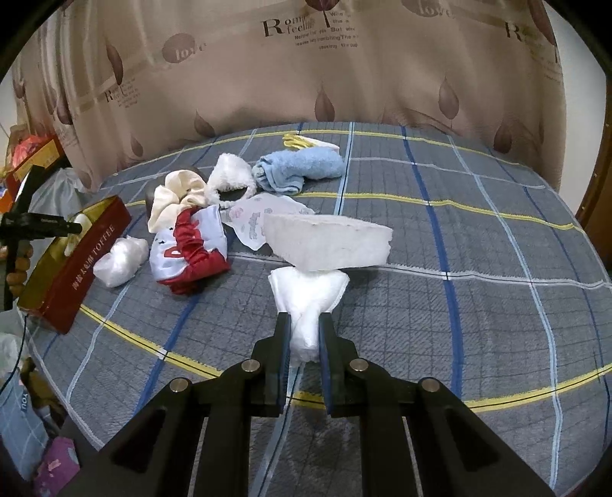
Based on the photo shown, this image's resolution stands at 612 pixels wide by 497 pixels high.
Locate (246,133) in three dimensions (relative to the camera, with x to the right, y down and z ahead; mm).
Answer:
(-127, -275, 454)

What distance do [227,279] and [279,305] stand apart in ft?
0.27

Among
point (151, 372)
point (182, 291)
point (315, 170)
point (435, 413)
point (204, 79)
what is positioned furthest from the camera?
point (204, 79)

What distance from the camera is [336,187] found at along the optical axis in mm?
278

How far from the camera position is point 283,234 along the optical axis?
0.511ft

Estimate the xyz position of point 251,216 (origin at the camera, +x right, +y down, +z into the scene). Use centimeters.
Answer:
(-5.2, -4.3, 22.8)

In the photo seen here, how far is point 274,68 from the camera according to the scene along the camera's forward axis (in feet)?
1.17

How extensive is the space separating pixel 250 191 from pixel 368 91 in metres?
0.32

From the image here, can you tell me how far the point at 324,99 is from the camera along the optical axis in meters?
0.39

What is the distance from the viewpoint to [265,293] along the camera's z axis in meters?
0.18

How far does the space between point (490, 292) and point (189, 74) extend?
62.8cm

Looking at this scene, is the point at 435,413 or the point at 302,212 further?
the point at 302,212

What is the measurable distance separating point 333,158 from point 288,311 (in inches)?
8.85

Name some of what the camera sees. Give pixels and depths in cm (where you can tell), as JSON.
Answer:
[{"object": "white folded cloth", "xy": [310, 294], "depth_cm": 13.1}, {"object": "gold-lined tin box", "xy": [82, 264]}, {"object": "beige curtain", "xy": [306, 77], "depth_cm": 36.3}]

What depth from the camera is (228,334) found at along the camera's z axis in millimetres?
158

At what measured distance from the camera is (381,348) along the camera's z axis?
0.14m

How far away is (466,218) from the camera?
216mm

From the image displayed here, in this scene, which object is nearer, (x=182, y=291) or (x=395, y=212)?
(x=182, y=291)
